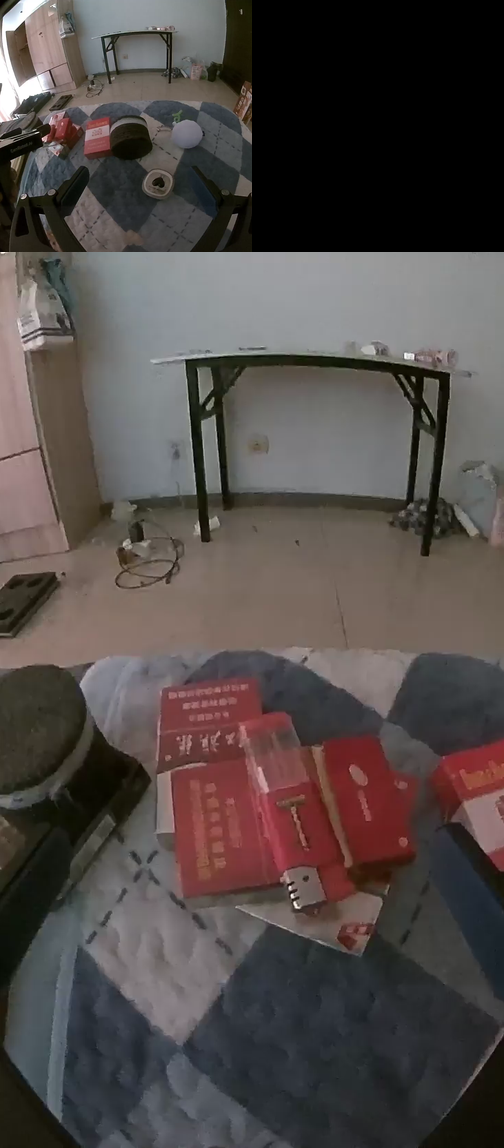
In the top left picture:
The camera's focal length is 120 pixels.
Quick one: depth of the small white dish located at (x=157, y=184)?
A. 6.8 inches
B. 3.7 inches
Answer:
A
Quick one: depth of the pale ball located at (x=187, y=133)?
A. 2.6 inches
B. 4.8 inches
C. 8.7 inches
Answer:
C
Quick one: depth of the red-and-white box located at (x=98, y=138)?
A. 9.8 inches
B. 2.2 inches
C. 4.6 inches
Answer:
A
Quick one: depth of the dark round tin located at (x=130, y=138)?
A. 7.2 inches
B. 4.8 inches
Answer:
A
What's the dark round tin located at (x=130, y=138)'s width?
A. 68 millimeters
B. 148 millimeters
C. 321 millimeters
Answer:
A
